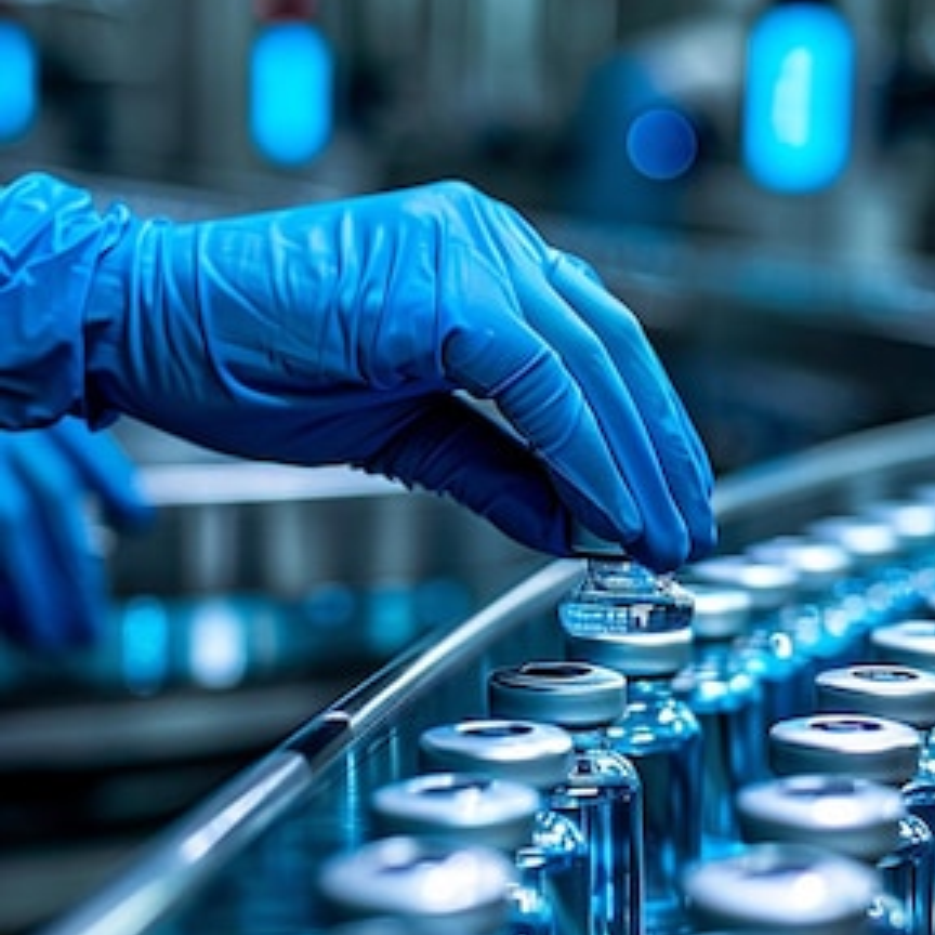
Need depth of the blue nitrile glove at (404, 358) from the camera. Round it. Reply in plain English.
The depth of the blue nitrile glove at (404, 358) is 76 cm.
